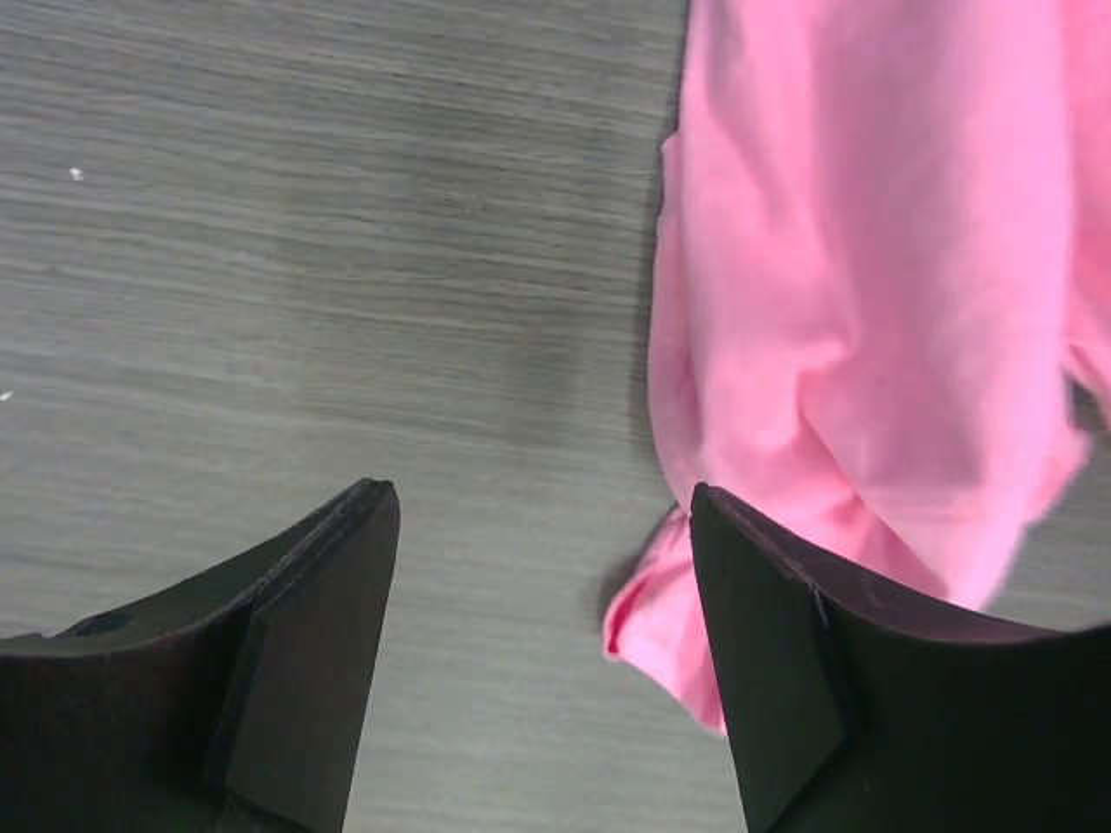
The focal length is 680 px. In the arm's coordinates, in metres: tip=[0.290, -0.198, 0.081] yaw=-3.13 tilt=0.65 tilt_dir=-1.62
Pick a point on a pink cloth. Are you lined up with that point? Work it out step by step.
Pink cloth: at (886, 247)
Going straight down, the gripper lands at: (533, 428)
Error right in the image ~ 0.082 m
Error up in the image ~ 0.056 m
Image right, in the arm's axes = (cos(yaw), sin(yaw)) = (cos(-3.13), sin(-3.13)) = (-1.000, -0.012)
Image up, in the arm's axes = (-sin(yaw), cos(yaw)) = (0.012, -1.000)
Move = error right * image right + error up * image up = 0.082 * (-1.000, -0.012) + 0.056 * (0.012, -1.000) = (-0.081, -0.057) m
Target = tip + move = (0.290, -0.198) + (-0.081, -0.057) = (0.209, -0.255) m
Length of the move = sqrt((-0.081)**2 + (-0.057)**2) = 0.099 m
Lined up (within 0.02 m)? 0.099 >= 0.02, so no
